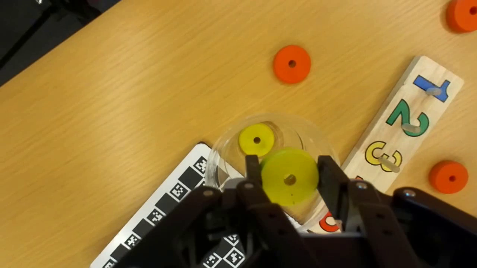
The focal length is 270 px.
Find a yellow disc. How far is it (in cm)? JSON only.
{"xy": [288, 166], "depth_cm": 16.3}
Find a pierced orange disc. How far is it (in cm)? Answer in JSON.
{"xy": [459, 25], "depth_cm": 26.2}
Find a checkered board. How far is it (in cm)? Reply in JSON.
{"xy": [226, 257], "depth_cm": 31.6}
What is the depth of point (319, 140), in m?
0.294
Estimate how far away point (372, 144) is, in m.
0.285
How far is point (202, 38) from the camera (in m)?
0.275
